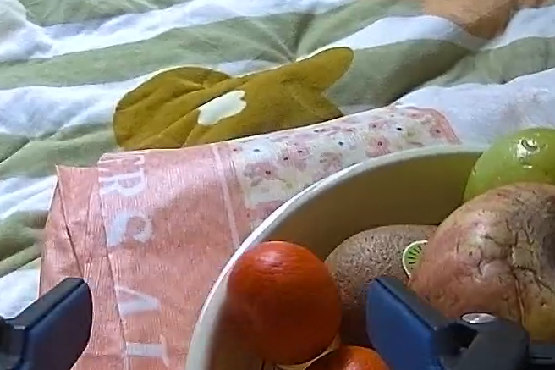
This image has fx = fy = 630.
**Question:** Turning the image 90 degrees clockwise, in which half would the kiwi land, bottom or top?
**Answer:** Bottom.

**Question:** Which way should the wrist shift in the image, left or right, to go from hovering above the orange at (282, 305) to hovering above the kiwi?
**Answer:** Right.

